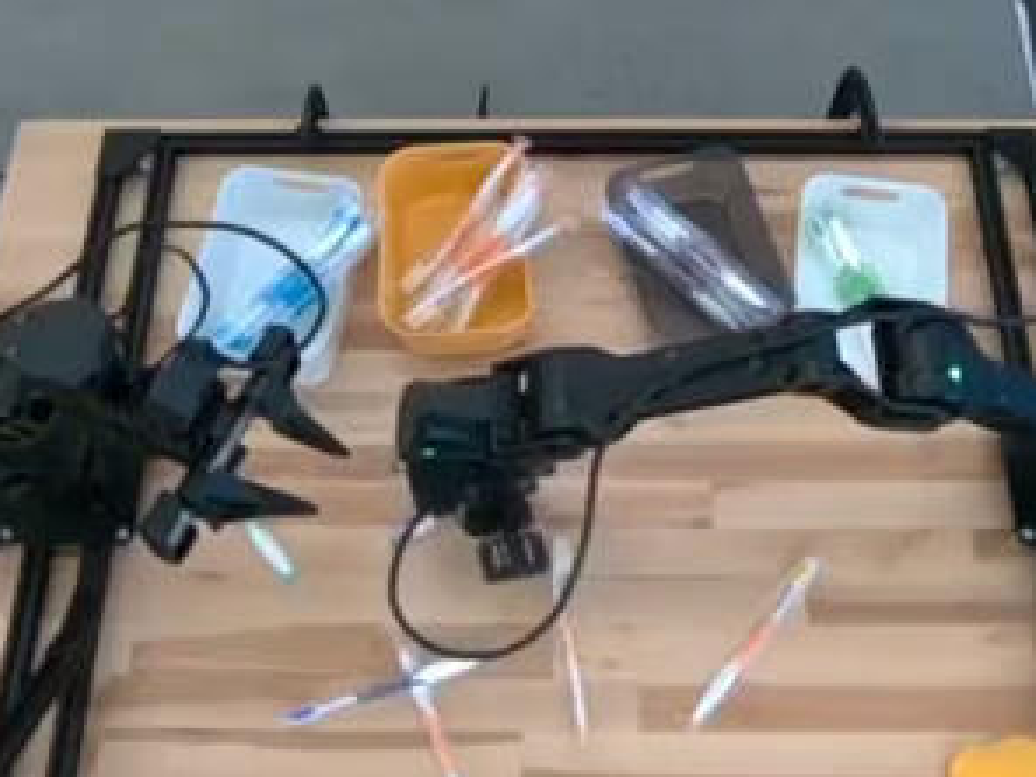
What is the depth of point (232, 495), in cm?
76.3
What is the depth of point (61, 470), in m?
0.905
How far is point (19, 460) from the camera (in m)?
0.885
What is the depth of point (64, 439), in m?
0.914
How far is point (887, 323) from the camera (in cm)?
77.1
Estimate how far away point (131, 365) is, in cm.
80.4
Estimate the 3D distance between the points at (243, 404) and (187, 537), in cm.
10.0
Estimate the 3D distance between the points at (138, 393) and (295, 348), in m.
0.117
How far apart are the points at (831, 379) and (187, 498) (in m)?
0.441
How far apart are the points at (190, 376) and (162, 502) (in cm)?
8.6
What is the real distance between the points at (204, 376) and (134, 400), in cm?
7.9
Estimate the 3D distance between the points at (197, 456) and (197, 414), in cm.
3.0
